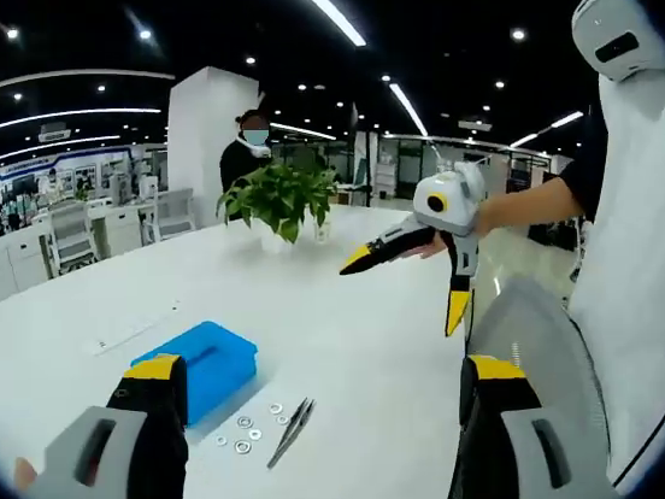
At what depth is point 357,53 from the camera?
2786 millimetres

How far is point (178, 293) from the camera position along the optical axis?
0.556 metres

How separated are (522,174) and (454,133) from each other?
190.7 cm

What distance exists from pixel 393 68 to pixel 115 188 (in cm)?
430.2

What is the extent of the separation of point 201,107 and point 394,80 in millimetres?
2912

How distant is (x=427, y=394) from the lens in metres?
0.309

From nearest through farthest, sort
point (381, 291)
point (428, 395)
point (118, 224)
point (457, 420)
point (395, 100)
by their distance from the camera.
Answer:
point (457, 420) < point (428, 395) < point (381, 291) < point (118, 224) < point (395, 100)

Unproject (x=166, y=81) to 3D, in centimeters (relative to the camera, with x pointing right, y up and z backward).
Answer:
(-260.6, 268.2, -275.3)

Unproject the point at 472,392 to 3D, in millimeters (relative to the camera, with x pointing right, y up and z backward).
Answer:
(53, -54, -75)

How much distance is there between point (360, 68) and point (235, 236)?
11.677 ft

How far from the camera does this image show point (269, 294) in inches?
23.45

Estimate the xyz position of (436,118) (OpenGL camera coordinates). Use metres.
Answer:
(2.423, 2.983, -4.967)

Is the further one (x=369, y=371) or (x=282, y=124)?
(x=282, y=124)

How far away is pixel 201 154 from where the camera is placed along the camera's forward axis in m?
2.712

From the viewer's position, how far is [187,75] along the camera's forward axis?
2706mm

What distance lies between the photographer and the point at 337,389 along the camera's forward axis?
1.073 ft

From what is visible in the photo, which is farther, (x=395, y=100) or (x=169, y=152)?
(x=395, y=100)

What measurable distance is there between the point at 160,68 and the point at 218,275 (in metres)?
3.673

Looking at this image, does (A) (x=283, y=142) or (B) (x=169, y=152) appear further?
(A) (x=283, y=142)

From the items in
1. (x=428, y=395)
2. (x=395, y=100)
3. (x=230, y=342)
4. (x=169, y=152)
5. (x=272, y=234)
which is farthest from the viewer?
(x=395, y=100)

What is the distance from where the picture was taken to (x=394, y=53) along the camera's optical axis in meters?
2.701

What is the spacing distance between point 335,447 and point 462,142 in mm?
6301

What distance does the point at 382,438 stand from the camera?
0.244 m
